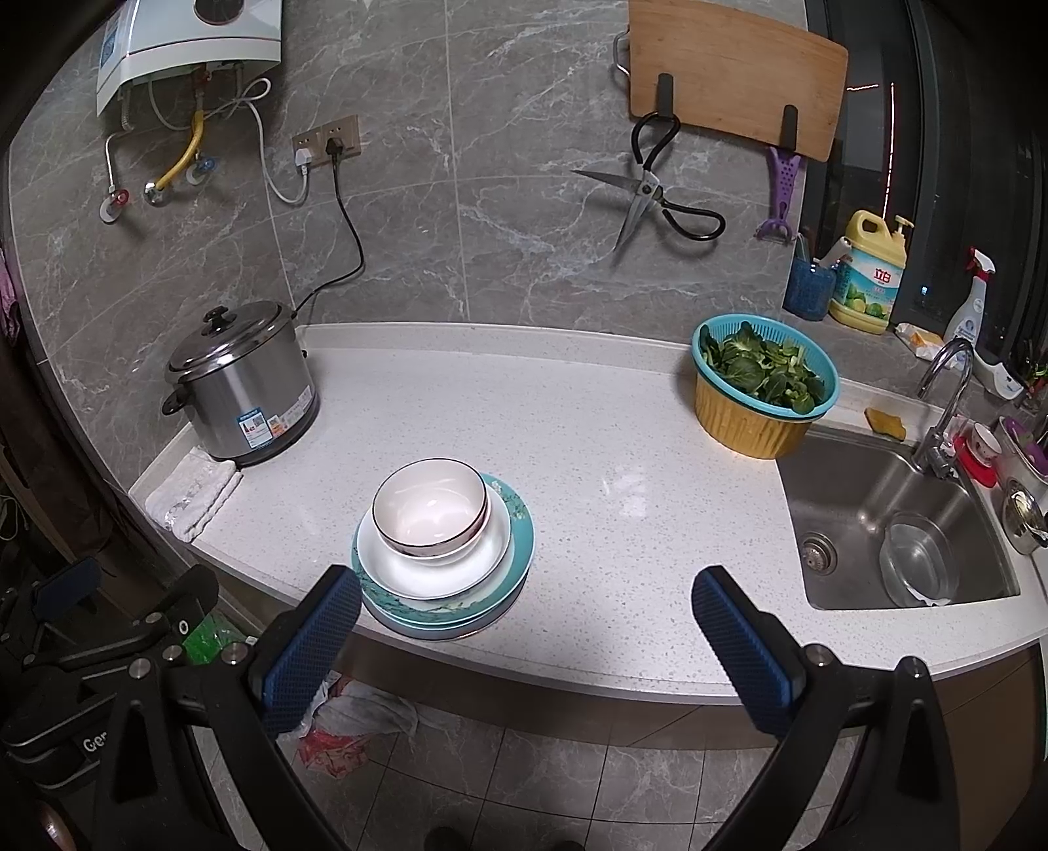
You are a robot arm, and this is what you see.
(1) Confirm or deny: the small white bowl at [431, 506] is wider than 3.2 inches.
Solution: Yes.
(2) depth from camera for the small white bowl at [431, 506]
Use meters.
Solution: Looks like 0.402 meters.
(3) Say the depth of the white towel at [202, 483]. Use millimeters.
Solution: Around 499 millimeters.
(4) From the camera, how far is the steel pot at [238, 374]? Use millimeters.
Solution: About 464 millimeters from the camera.
